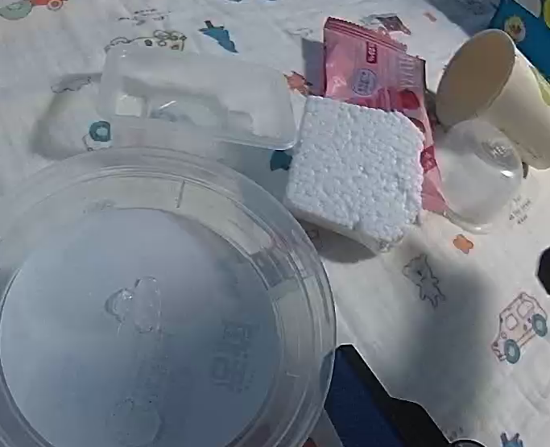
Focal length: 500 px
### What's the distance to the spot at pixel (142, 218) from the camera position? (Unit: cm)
13.0 cm

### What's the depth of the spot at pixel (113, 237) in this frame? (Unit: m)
0.126 m

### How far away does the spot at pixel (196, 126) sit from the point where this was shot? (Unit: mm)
242 mm

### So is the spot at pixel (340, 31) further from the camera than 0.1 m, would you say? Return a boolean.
true

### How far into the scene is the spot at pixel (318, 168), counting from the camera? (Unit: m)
0.217 m

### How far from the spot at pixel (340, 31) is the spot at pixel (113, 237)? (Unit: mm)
237 mm

